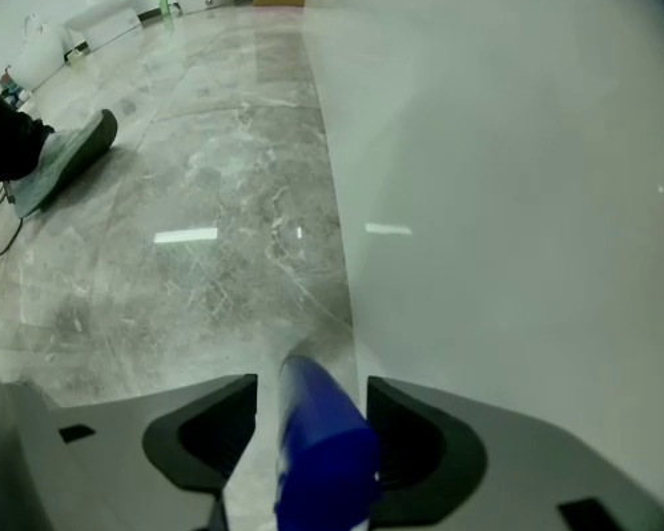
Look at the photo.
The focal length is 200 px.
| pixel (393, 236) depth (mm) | 182 |
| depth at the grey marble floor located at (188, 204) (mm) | 237 |
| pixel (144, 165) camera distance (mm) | 239 |
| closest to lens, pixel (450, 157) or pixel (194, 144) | pixel (450, 157) |
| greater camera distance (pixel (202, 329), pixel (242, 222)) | pixel (242, 222) |
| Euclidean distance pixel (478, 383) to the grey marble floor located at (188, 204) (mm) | 359 |
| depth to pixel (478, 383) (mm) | 100 |
